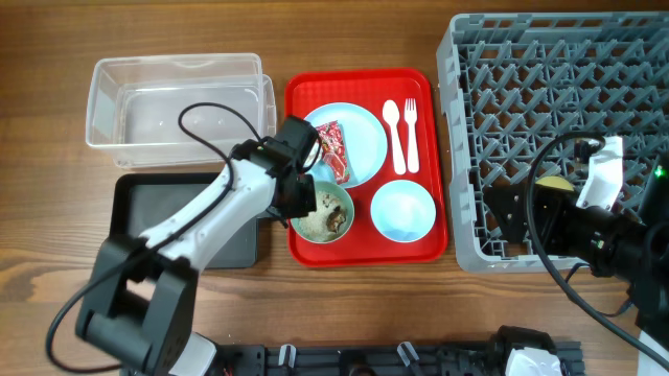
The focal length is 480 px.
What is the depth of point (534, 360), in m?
0.66
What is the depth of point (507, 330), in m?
0.71
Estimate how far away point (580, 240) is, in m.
0.47
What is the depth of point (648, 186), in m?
0.42
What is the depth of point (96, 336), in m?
0.45
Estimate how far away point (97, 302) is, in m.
0.44
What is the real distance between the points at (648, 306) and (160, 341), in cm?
40.8
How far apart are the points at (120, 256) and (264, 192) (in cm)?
18.8
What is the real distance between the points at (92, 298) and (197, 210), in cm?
12.6
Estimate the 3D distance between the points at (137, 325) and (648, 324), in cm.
44.1
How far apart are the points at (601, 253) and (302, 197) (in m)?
0.45
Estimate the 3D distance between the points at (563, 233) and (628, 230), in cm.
6.0
